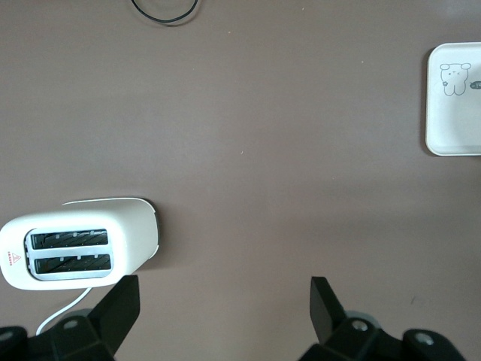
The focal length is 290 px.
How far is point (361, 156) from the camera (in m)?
0.600
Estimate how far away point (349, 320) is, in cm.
10.9
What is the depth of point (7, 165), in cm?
62.2
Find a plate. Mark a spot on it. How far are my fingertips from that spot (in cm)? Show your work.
Where the fingertips would meet: at (224, 293), depth ~ 16.4 cm
Plate: at (453, 104), depth ~ 58.3 cm
Forward = object depth - fingertip depth = 58.3 - 16.4 = 41.9 cm
Right of the fingertips ~ 43.6 cm
Down from the fingertips ~ -22.1 cm
Distance = sqrt(forward**2 + right**2 + down**2) = sqrt(41.9**2 + 43.6**2 + (-22.1)**2) = 64.4 cm
